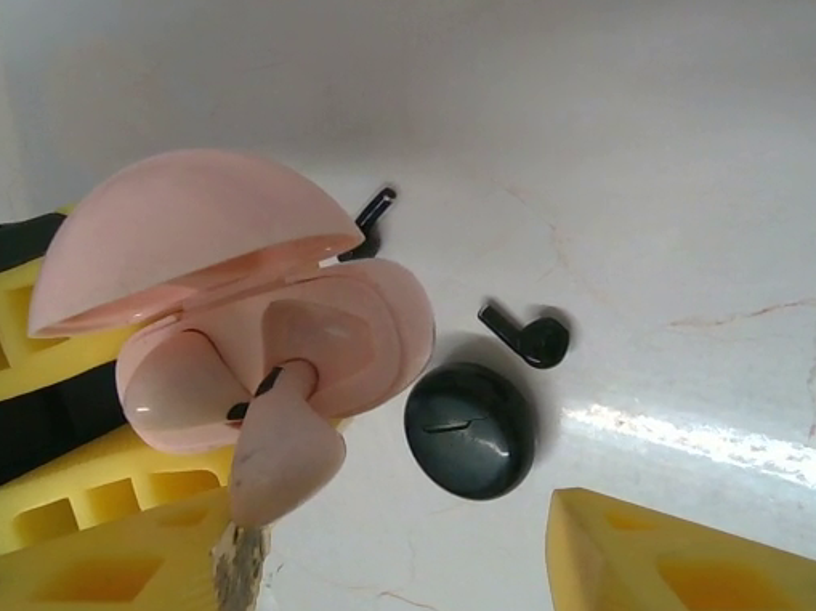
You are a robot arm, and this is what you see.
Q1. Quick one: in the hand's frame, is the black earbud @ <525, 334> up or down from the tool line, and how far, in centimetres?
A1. In gripper coordinates, the vertical correction needed to align with the black earbud @ <525, 334> is 3.2 cm down.

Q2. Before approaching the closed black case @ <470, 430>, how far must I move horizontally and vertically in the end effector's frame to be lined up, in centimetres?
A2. Shift 2.2 cm to the right and 6.5 cm down.

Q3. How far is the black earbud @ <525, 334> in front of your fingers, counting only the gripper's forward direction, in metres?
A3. Still 0.108 m.

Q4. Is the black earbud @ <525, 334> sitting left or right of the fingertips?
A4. Hmm, right.

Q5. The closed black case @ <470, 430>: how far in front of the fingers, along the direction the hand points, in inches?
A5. Around 3.9 in to go.

